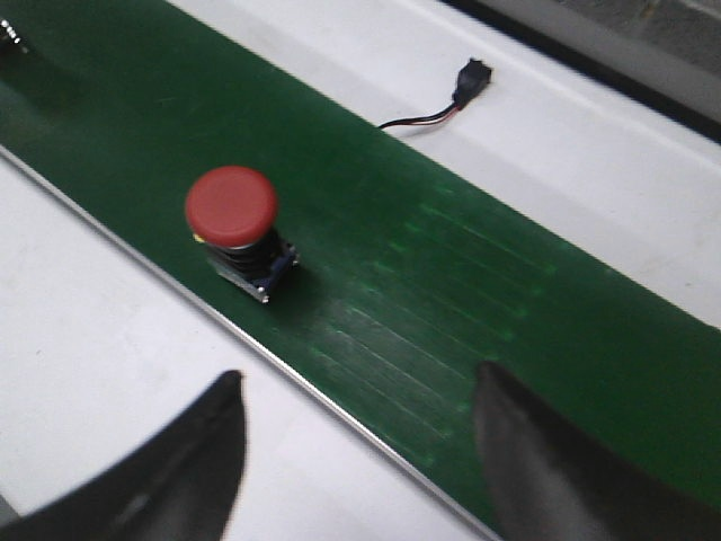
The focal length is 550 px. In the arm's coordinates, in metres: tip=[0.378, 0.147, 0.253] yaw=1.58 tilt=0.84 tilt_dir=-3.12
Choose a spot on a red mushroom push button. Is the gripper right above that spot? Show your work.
Red mushroom push button: pixel (231, 203)
Spot straight below the gripper: (378, 499)
Error right in the picture ≈ -0.057 m
Error up in the picture ≈ 0.102 m
Picture right, in the arm's axes = (cos(yaw), sin(yaw)) = (cos(1.58), sin(1.58)) = (-0.009, 1.000)
Picture up, in the arm's axes = (-sin(yaw), cos(yaw)) = (-1.000, -0.009)
Move = error right · picture right + error up · picture up = -0.057 · (-0.009, 1.000) + 0.102 · (-1.000, -0.009) = (-0.101, -0.058) m
New position = tip + move = (0.378, 0.147) + (-0.101, -0.058) = (0.277, 0.089) m
Length of the move = √((-0.101)² + (-0.058)²) = 0.116 m
Lined up (within 0.02 m)? 0.116 ≥ 0.02, so no
